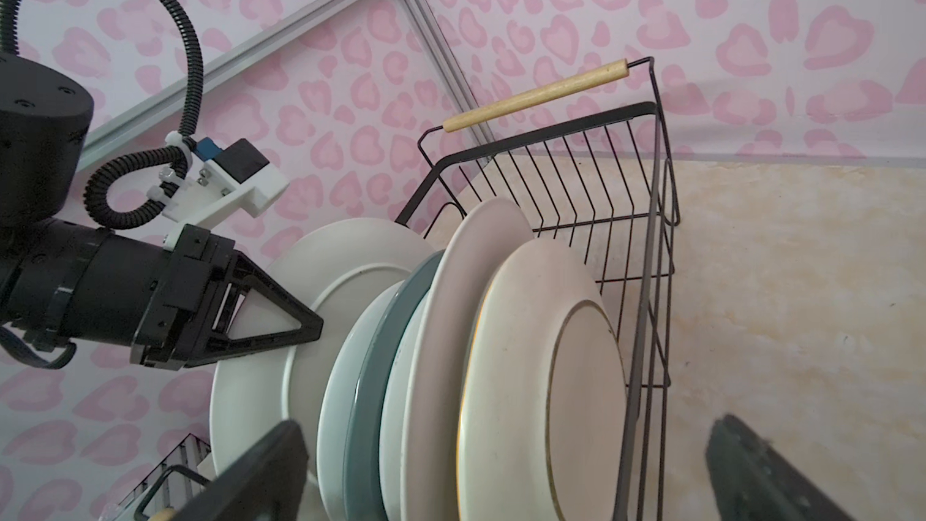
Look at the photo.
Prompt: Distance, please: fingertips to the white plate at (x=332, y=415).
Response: It's 22 cm.

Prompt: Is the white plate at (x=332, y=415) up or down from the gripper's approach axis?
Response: Shift down.

